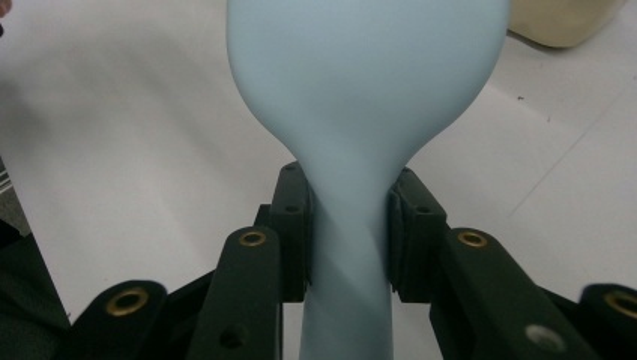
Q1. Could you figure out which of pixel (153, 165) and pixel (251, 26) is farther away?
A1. Pixel (153, 165).

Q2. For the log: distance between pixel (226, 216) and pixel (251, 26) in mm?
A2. 139 millimetres.

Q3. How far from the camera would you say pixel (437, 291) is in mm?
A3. 73 millimetres.

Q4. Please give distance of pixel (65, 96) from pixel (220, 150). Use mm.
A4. 152 millimetres.

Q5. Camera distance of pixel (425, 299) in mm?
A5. 79 millimetres.

